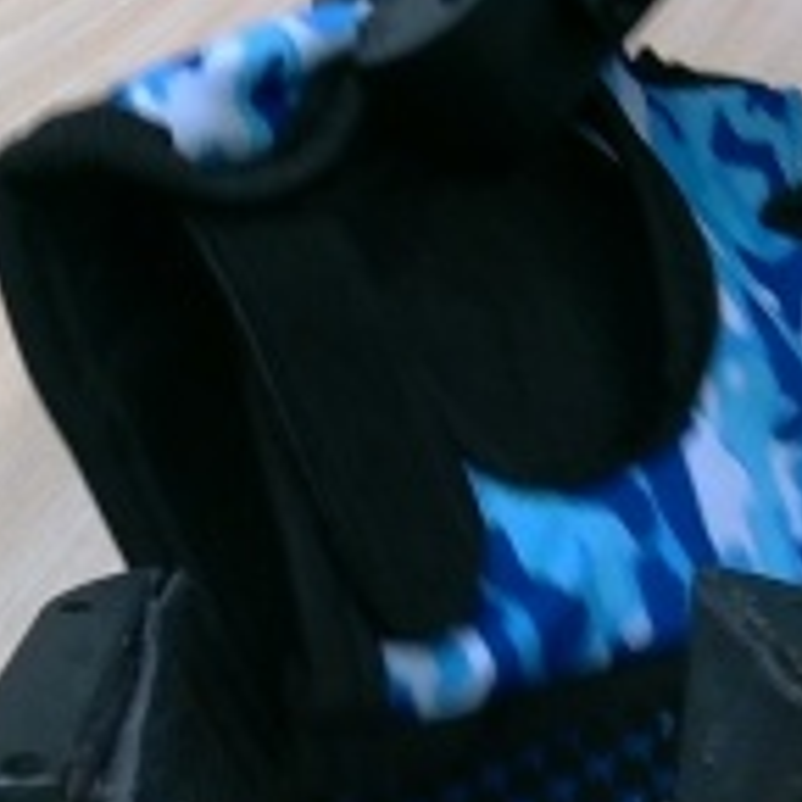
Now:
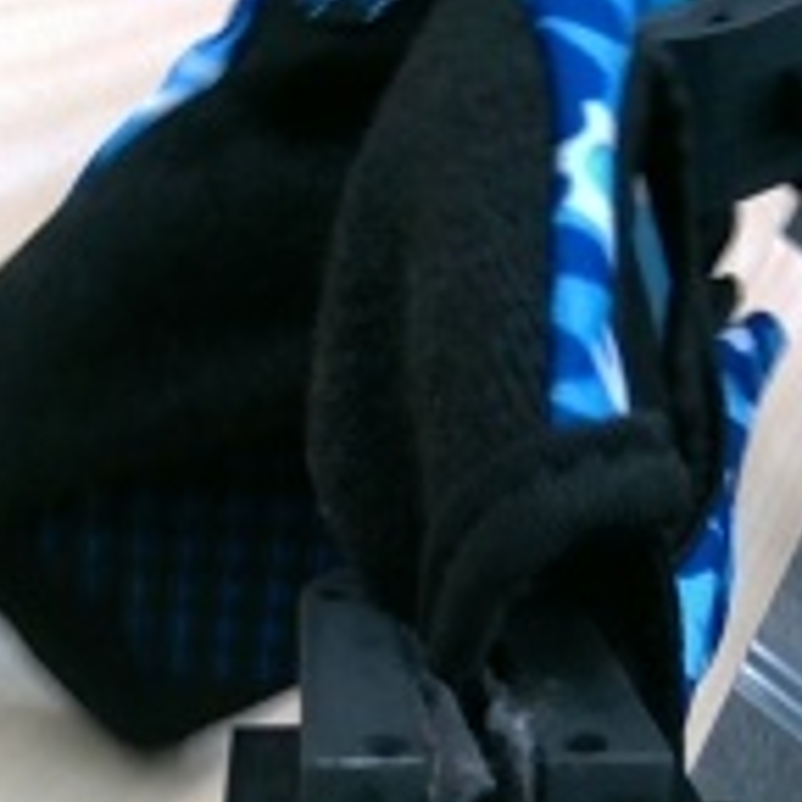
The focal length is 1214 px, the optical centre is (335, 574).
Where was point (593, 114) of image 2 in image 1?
moved
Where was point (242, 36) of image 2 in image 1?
moved
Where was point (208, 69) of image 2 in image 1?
moved
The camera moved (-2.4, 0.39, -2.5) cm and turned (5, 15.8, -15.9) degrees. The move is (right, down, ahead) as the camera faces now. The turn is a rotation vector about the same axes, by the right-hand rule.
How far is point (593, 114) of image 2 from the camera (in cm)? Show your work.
Match in image 1: it moved, so can't triangulate
Estimated depth ≈ 11.0 cm
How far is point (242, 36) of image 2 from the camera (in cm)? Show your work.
Match in image 1: it moved, so can't triangulate
Estimated depth ≈ 14.4 cm
